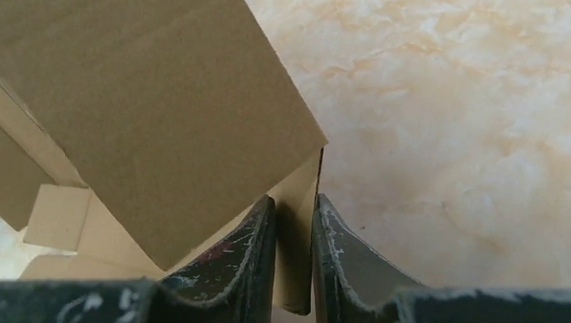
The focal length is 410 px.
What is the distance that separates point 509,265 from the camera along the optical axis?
0.185m

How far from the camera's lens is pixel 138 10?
109 millimetres

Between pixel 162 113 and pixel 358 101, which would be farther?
pixel 358 101

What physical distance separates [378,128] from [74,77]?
20.0 cm

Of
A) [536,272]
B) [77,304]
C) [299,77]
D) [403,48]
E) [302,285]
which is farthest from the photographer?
[299,77]

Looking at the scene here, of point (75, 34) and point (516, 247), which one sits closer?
point (75, 34)

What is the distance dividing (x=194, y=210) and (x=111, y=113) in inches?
1.37

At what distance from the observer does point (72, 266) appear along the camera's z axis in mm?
213

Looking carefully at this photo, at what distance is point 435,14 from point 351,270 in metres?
0.272

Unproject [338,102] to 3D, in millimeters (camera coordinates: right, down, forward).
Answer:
(39, -43, 302)

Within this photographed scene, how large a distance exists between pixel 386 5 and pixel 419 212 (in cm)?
19.4

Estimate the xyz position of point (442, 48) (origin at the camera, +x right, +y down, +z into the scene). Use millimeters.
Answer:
(109, -79, 278)

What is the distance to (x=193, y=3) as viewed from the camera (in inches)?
4.52

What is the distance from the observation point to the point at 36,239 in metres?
0.231

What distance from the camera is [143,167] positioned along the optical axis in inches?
4.49

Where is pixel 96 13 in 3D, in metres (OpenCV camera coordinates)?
(-0.048, -0.038, 0.106)

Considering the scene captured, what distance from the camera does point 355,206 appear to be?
0.246 m

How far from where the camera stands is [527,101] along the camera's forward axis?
22.4 cm

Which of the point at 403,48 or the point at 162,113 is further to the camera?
the point at 403,48

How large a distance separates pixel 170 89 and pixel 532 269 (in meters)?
0.170

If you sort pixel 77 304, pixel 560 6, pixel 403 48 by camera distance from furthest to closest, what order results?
1. pixel 403 48
2. pixel 560 6
3. pixel 77 304

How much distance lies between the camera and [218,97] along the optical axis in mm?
121

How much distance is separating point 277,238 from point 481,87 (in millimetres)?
175
